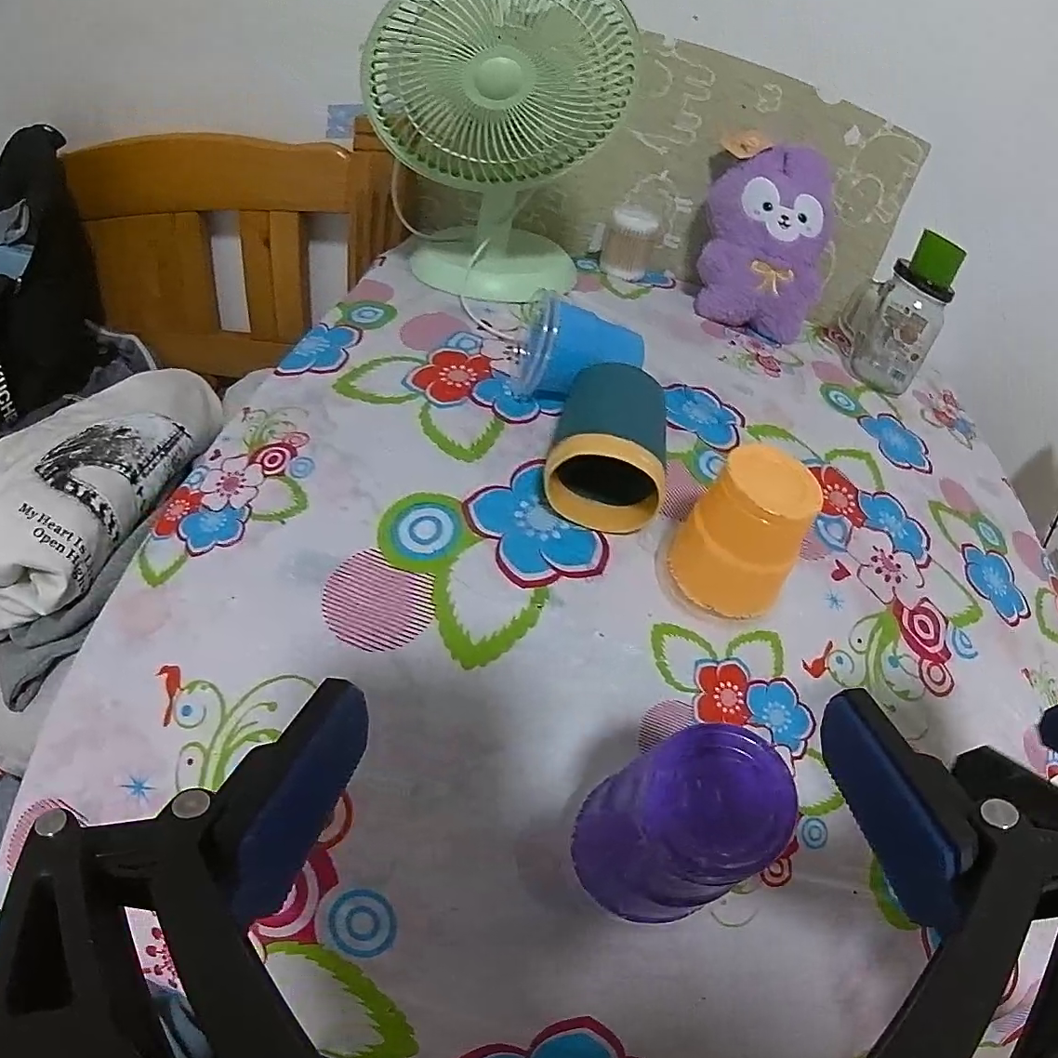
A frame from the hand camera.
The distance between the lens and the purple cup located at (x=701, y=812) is 15.0 centimetres.
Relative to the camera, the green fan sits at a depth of 31.0 centimetres.
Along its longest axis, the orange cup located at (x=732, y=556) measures 9.0 centimetres.
